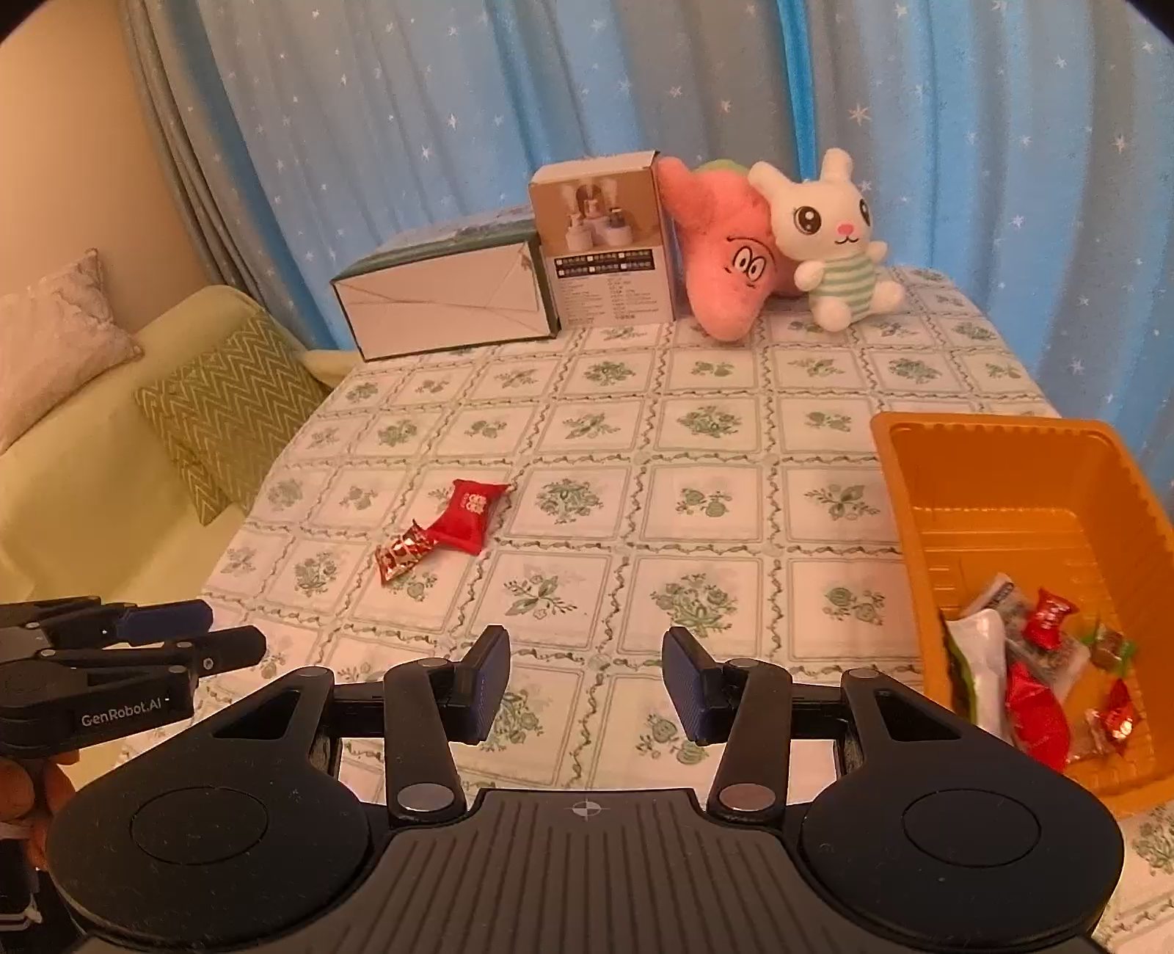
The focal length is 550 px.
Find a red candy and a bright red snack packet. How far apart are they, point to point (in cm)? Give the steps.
Red candy: pixel (1041, 627), depth ≈ 21.7 cm
Bright red snack packet: pixel (462, 525), depth ≈ 40.1 cm
Difference across the image ≈ 34.3 cm
Depth difference = 40.1 − 21.7 = 18.4 cm
Total distance = √(difference across the image² + depth difference²) = √(34.3² + 18.4²) = 38.9 cm
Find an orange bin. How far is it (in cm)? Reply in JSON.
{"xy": [1041, 501], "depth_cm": 30.3}
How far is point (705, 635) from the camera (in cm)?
31.3
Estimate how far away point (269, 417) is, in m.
1.124
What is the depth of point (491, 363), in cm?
59.9
